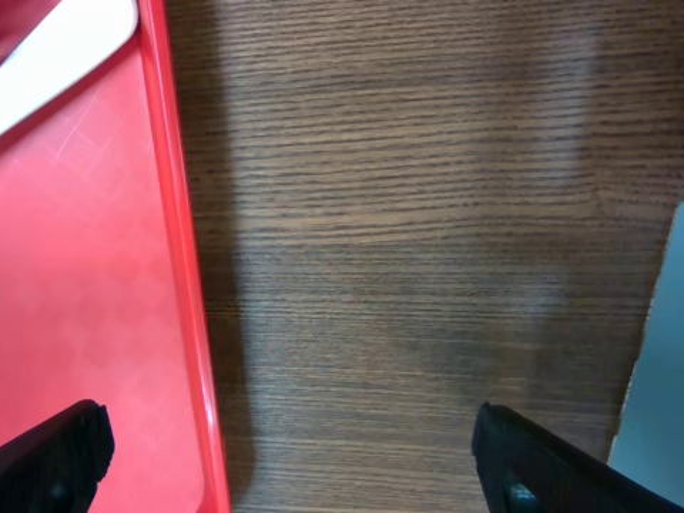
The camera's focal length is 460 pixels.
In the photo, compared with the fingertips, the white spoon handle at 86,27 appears higher.
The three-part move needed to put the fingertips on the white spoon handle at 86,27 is 6.6 centimetres to the left, 7.6 centimetres up and 9.0 centimetres forward.
